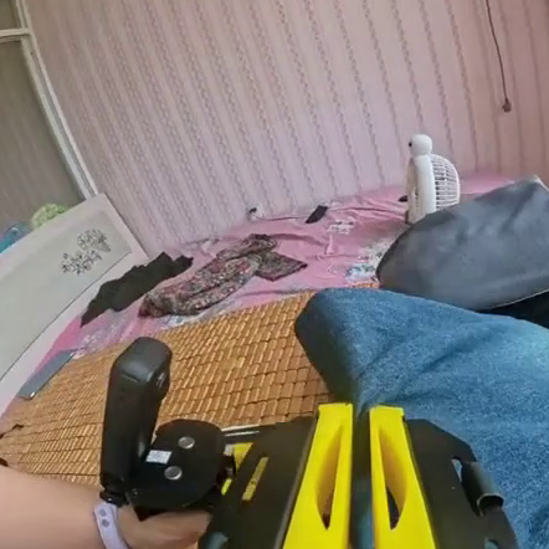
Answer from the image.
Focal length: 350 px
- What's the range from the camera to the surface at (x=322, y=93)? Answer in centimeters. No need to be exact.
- Around 195 cm.
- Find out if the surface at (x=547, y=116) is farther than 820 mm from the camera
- Yes
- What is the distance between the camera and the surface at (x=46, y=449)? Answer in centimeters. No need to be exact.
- 93 cm from the camera.
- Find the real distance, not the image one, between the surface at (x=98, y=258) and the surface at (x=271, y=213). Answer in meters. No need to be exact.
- ~1.18 m
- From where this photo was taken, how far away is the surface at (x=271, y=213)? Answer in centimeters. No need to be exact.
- The camera is 233 cm from the surface at (x=271, y=213).
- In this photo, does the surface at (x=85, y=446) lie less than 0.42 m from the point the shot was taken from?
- No
